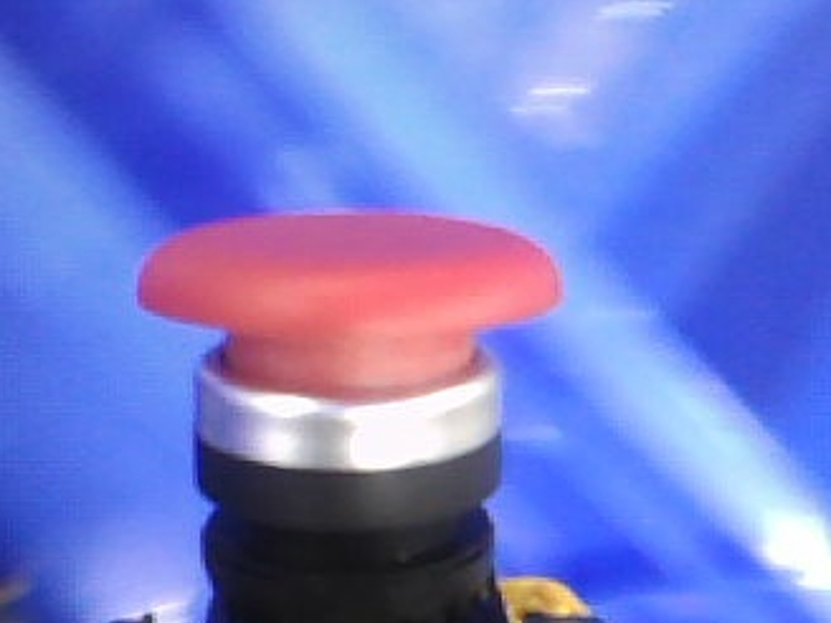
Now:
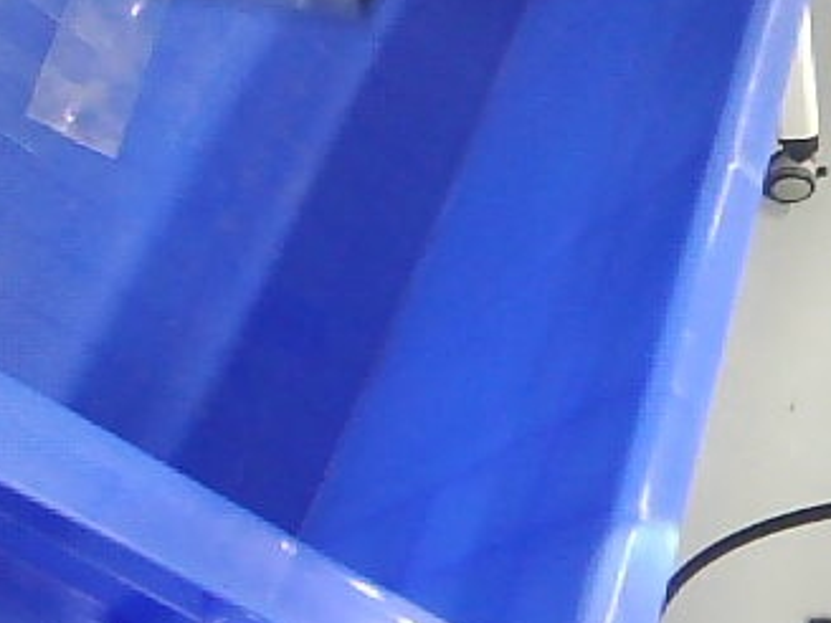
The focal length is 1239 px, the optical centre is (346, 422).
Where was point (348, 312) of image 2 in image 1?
[757, 345]
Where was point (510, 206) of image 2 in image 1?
out of view
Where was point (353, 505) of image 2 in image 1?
hidden
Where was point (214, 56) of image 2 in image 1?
[677, 76]
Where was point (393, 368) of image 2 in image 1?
[798, 408]
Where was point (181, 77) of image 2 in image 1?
[645, 89]
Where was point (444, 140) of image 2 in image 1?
out of view
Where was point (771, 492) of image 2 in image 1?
out of view
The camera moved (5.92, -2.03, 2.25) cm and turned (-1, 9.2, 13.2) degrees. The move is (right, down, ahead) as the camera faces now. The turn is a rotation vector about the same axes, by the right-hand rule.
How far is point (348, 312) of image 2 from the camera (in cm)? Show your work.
Same point in image 1: (757, 345)
Lens distortion: small
With the camera's turn undone = (757, 345) rotated by (1, -9.2, -13.2) degrees = (518, 260)
Shift in x = 518 - 348 = 170 px
Pixels from centre = 518 - 346 = 172 px
Depth = (focal length * move right - pixels from centre * move ahead) / shift = (1239 * 5.92 - 172 * 2.25) / 170 = (7334.88 - 387) / 170 = 6947.88 / 170 = 40.9 cm
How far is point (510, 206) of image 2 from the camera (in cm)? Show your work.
Same point in image 1: out of view, so can't triangulate
Estimated depth ~ 38.4 cm
